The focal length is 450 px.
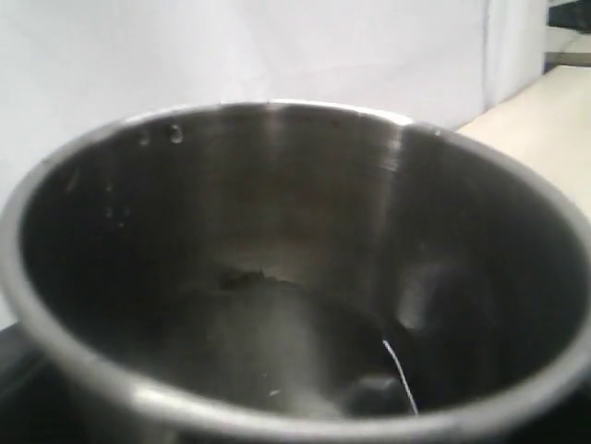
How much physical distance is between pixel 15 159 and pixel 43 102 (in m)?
0.049

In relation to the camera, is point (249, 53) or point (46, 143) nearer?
point (46, 143)

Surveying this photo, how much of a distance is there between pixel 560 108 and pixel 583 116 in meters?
0.045

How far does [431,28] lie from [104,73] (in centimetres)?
45.4

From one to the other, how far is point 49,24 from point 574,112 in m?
0.703

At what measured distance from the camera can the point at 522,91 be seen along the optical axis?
0.816 meters

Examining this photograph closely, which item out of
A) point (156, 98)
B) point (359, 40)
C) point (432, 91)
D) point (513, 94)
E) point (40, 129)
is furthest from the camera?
point (513, 94)

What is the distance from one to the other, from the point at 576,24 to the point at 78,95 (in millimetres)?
1182

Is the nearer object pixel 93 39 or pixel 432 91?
pixel 93 39

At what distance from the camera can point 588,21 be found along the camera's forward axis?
108.6cm

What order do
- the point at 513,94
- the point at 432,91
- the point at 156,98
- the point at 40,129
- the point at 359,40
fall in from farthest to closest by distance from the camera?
the point at 513,94, the point at 432,91, the point at 359,40, the point at 156,98, the point at 40,129

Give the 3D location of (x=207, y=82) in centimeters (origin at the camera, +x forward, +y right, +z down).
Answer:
(43.6, -8.3, -11.3)

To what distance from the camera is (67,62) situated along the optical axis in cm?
35.6

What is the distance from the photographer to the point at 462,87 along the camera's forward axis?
2.359 feet

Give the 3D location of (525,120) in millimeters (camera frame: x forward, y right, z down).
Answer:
(702, 356, -123)

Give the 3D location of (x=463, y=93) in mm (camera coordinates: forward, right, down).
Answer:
(725, 269, -170)

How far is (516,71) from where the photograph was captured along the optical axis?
2.589 feet

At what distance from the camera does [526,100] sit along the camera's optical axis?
77.2 cm

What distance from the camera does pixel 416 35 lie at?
24.34 inches

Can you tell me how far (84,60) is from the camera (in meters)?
0.364

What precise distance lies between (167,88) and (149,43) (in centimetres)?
4.0

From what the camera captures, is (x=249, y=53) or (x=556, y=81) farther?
(x=556, y=81)

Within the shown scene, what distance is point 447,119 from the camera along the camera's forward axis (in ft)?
2.346
